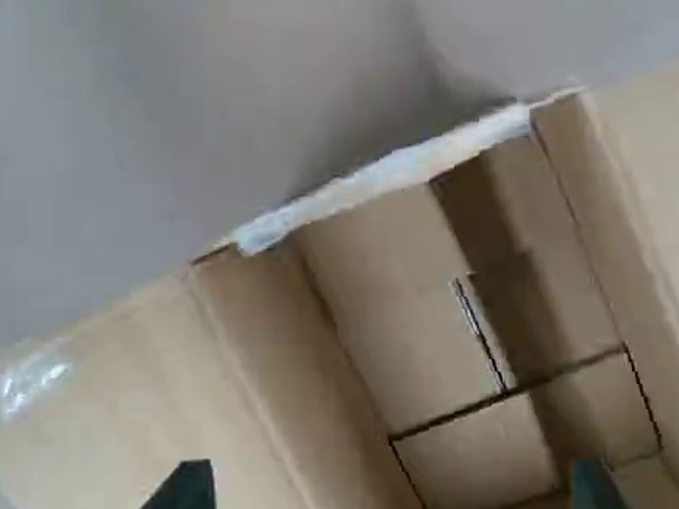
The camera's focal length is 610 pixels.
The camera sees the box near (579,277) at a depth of 52.6 cm.
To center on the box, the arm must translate right.
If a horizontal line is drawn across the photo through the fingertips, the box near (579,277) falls above it.
